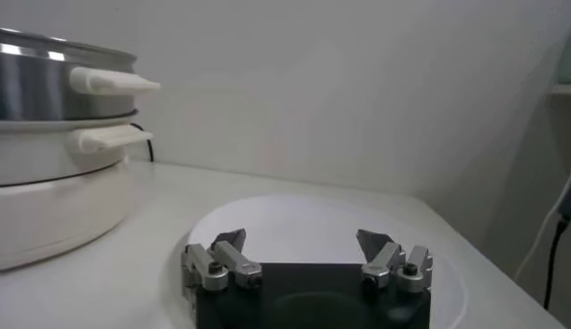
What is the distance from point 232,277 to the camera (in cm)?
15.2

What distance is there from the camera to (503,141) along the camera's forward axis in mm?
659

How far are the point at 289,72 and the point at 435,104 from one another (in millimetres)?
329

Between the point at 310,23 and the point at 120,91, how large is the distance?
43.8 cm

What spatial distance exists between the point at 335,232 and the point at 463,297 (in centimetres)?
19.7

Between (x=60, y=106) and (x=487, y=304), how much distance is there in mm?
497

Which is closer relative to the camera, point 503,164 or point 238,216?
point 238,216

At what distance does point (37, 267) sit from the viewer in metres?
0.30

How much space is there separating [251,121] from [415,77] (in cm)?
36.8

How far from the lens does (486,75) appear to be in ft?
2.04

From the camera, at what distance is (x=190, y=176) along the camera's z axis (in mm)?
629

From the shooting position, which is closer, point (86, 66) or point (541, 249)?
point (86, 66)

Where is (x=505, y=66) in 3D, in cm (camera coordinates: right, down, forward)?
(47.0, -20.8, 61.7)

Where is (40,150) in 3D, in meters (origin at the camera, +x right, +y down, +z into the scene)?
(-0.228, -0.013, 0.275)

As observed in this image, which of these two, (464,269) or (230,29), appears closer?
(464,269)

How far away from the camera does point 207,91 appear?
0.65 m

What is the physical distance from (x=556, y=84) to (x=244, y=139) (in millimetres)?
687

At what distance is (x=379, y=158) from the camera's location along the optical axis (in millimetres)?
674

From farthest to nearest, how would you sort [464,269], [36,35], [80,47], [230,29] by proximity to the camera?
[230,29], [464,269], [80,47], [36,35]

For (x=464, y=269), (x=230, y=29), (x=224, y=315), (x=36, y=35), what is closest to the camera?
(x=224, y=315)

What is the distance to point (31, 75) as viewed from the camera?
25.4 centimetres

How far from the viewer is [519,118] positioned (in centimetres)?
64.5

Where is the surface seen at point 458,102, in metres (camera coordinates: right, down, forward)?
(0.380, -0.137, 0.638)
